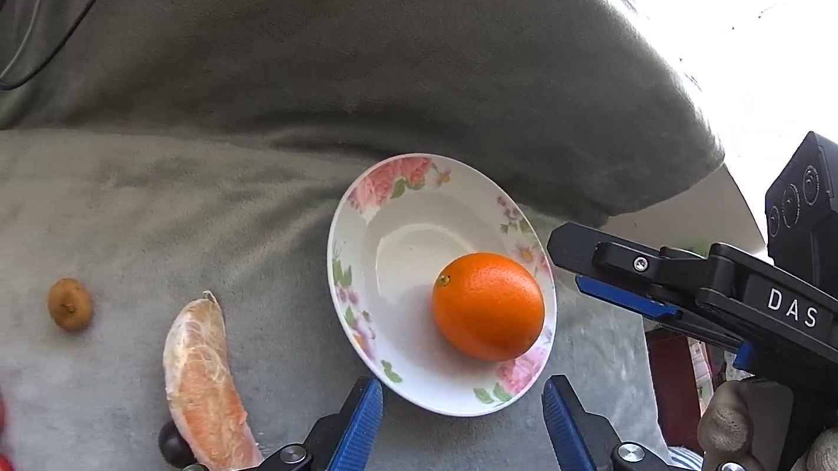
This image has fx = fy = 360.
In the picture, is moving to the dark round fruit at x=175, y=449 from the centre a move away from or towards the left edge?
=> towards
From the viewpoint of someone looking back toward the camera, is the dark round fruit at x=175, y=449 right of the small orange fruit at x=486, y=298?
=> yes
Could a hand that only just wraps around the white floral plate at x=413, y=212 manage to wrap around the small orange fruit at x=486, y=298?
=> yes
Rotating the picture 90 degrees counterclockwise, which would sit farther right, the dark round fruit at x=175, y=449 or the small orange fruit at x=486, y=298?
=> the dark round fruit
